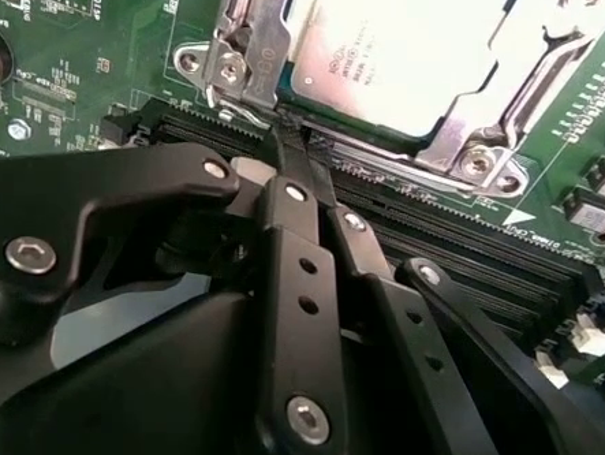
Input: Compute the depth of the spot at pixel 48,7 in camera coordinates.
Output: Roughly 14 centimetres from the viewpoint.
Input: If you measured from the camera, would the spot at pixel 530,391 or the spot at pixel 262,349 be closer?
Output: The spot at pixel 262,349 is nearer.
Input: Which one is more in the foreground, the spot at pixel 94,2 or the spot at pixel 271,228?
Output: The spot at pixel 271,228 is closer to the camera.
